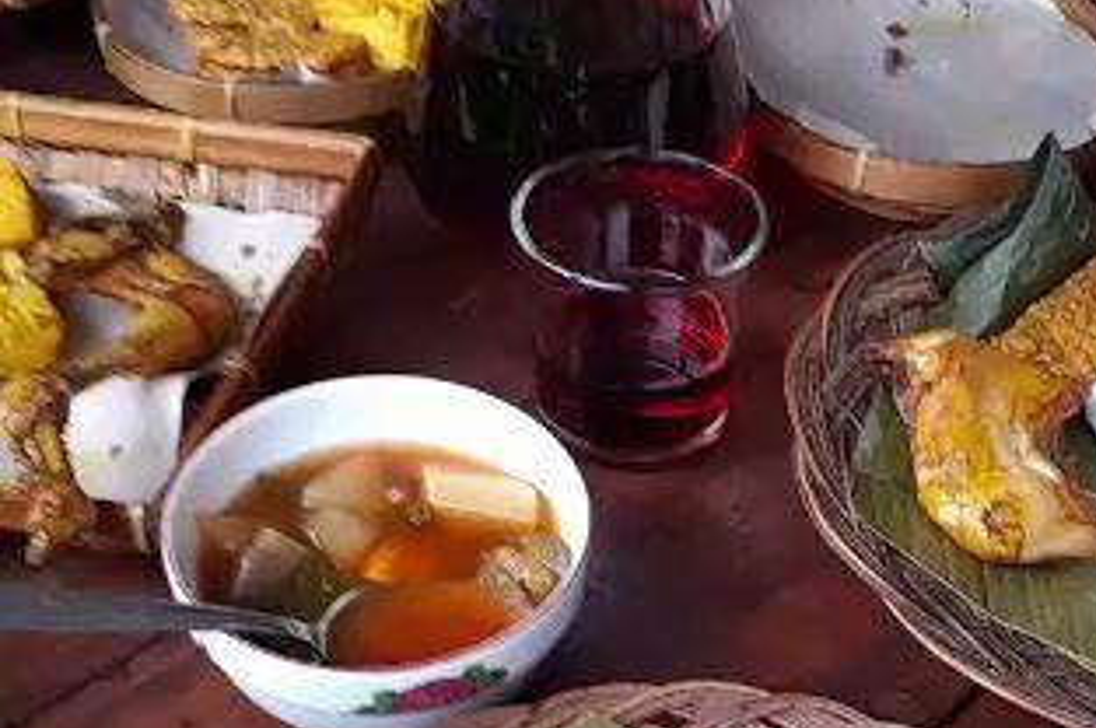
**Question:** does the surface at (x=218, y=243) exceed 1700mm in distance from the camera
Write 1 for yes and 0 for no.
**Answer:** 0

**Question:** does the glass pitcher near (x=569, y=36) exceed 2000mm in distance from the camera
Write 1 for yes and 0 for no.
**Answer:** 0

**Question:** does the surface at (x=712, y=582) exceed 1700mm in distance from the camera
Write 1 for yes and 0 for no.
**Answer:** 0

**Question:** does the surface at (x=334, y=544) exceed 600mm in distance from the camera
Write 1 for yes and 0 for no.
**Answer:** 1

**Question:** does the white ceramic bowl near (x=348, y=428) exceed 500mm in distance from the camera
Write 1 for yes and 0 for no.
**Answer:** 1

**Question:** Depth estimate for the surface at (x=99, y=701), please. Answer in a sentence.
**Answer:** The surface at (x=99, y=701) is at a depth of 37.9in.

